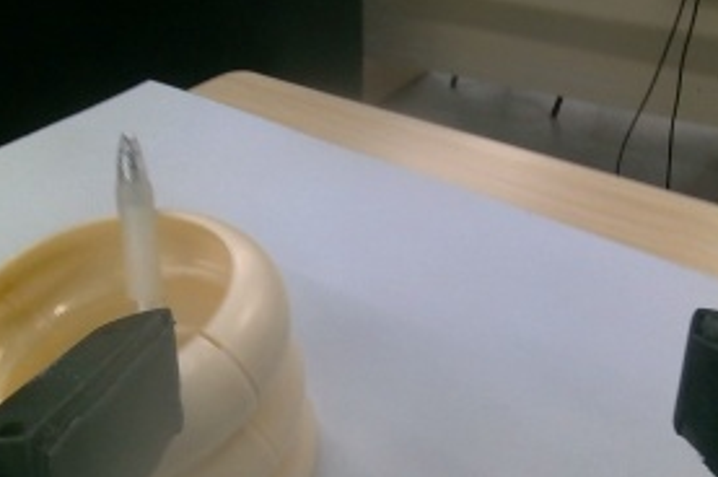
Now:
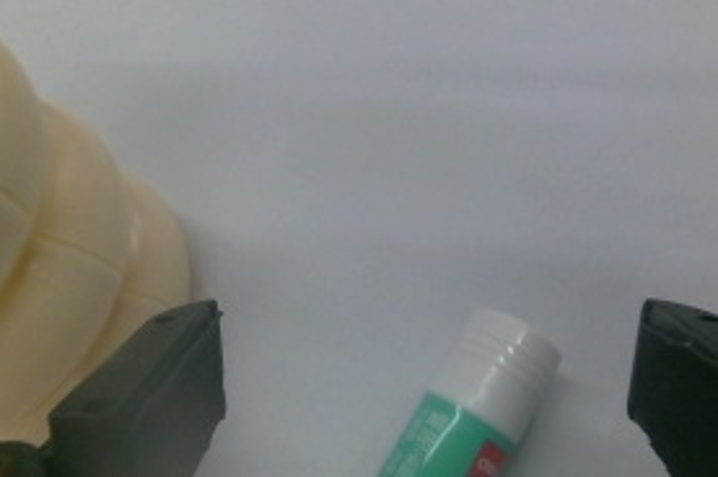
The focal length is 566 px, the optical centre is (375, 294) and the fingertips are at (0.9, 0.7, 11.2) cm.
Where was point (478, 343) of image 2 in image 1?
out of view
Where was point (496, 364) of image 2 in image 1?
out of view
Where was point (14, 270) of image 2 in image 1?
[226, 441]
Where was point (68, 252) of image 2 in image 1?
[259, 437]
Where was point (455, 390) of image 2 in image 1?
out of view
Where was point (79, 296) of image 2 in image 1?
[247, 473]
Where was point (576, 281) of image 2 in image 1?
out of view
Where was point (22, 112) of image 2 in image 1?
[279, 330]
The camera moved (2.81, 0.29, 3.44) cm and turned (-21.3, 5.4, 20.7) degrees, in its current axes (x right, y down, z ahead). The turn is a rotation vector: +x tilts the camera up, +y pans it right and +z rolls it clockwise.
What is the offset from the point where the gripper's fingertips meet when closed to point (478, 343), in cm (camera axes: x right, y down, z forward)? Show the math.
Same point in image 1: out of view, so can't triangulate
Depth ≈ 13.7 cm
Right of the camera = (x - centre x) * depth / focal length = (478 - 375) * 13.7 / 566 = 2.5 cm
Down from the camera = (y - centre y) * depth / focal length = (343 - 294) * 13.7 / 566 = 1.2 cm
Offset = (right, down, depth) - fingertips = (2.5, 1.2, 13.7) - (0.9, 0.7, 11.2) = (1.6, 0.5, 2.5) cm
Between the fingers? no
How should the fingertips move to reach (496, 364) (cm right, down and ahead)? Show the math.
Same point in image 1: out of view, so can't triangulate
Depth ≈ 13.3 cm
Right of the camera = (x - centre x) * depth / focal length = (496 - 375) * 13.3 / 566 = 2.8 cm
Down from the camera = (y - centre y) * depth / focal length = (364 - 294) * 13.3 / 566 = 1.6 cm
Offset = (right, down, depth) - fingertips = (2.8, 1.6, 13.3) - (0.9, 0.7, 11.2) = (1.9, 0.9, 2.1) cm
Between the fingers? no
